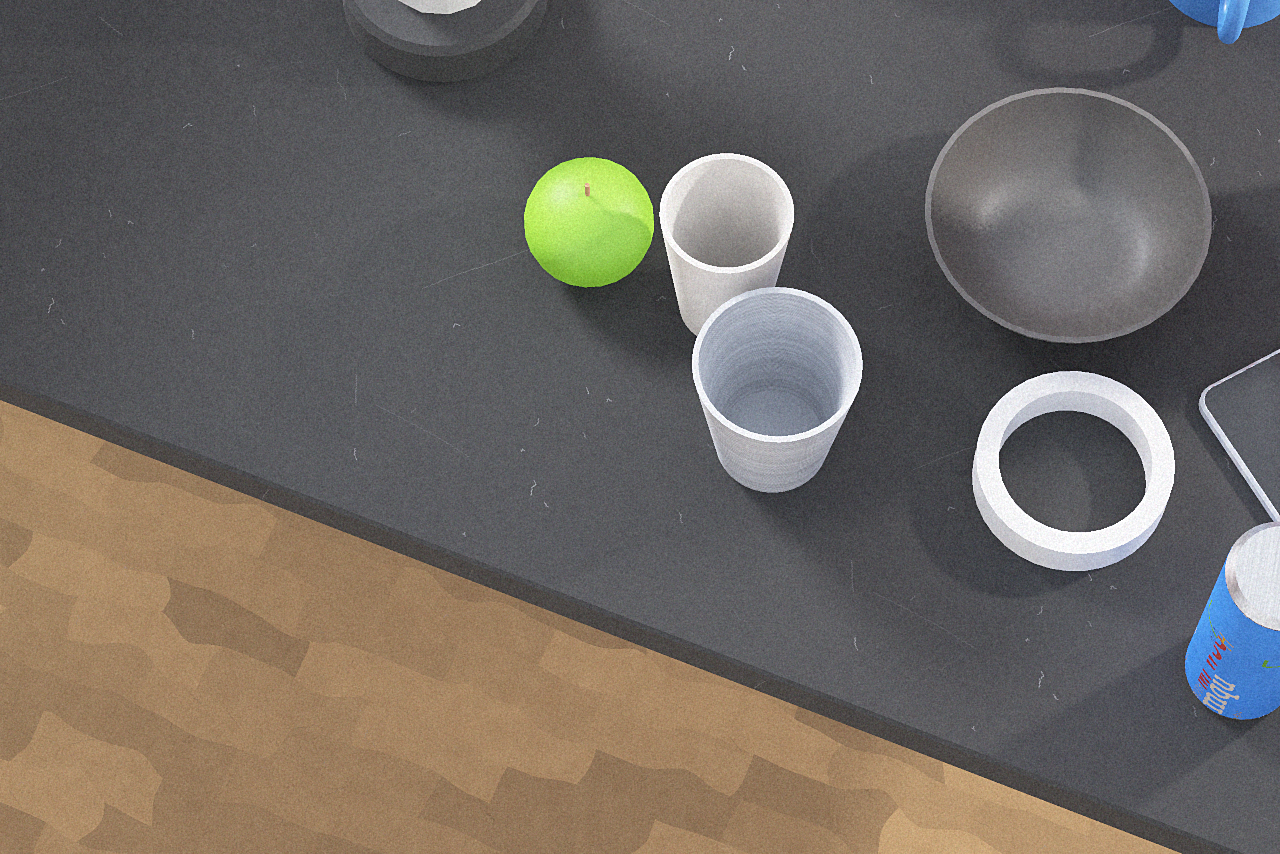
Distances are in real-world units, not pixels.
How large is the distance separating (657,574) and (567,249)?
0.553 ft

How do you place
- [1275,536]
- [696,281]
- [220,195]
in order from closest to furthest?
[1275,536]
[696,281]
[220,195]

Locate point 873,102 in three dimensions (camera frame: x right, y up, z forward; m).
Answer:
(0.123, 0.171, 1.716)

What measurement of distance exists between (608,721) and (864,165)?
78.2 cm

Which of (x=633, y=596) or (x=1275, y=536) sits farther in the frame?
(x=633, y=596)

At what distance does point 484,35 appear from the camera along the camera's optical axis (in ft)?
5.56

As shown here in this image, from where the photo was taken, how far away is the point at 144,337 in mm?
1665

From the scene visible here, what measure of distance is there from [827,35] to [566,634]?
0.79 metres

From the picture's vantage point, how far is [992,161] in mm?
1681

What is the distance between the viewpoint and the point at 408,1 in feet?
5.57

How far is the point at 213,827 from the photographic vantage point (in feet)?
7.73

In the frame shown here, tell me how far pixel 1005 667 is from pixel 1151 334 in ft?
0.65

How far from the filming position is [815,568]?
1612mm

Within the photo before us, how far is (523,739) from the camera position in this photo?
238.0 cm

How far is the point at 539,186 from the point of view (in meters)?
1.64

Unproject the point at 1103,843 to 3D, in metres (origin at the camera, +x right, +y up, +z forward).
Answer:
(0.334, -0.300, 2.345)

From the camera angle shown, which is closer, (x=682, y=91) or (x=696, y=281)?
(x=696, y=281)

